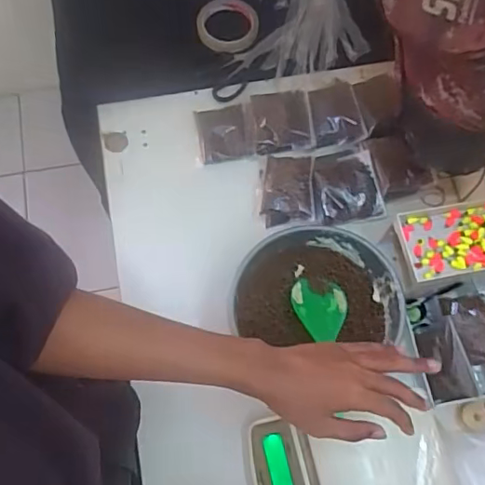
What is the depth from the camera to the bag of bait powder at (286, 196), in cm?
72.5
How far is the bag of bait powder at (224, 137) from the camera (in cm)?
77.9
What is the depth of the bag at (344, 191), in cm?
73.9
